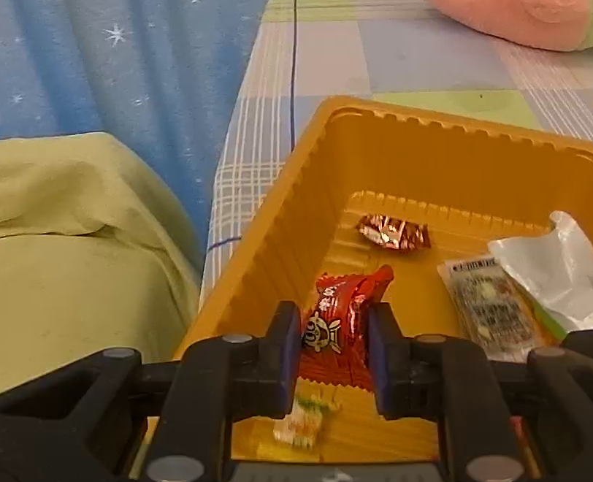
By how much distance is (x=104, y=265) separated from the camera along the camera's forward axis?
0.833m

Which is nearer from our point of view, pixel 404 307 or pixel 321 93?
pixel 404 307

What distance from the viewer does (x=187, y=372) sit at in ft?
0.299

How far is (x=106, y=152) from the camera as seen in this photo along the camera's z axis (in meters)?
0.792

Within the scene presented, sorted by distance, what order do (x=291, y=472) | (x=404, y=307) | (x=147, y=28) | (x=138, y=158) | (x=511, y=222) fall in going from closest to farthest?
1. (x=291, y=472)
2. (x=404, y=307)
3. (x=511, y=222)
4. (x=147, y=28)
5. (x=138, y=158)

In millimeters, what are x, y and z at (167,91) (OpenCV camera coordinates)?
(-219, -247, 873)

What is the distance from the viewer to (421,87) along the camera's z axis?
0.504m

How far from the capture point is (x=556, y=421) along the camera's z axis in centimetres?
7.4

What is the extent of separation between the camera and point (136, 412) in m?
0.093

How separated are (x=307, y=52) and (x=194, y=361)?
524 mm

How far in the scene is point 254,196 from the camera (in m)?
0.415

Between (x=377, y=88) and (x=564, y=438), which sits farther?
(x=377, y=88)

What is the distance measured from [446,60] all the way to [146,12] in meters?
0.482

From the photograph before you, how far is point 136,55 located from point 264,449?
71.3 centimetres

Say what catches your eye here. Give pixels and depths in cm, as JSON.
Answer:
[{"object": "red snack packet", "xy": [343, 315], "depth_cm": 15.4}, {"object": "orange tray", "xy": [460, 151], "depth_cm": 36.6}]

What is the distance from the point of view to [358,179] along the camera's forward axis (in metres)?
0.402

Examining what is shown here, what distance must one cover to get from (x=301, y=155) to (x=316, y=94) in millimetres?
185

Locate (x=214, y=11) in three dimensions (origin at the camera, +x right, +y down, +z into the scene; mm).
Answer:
(-130, -346, 769)
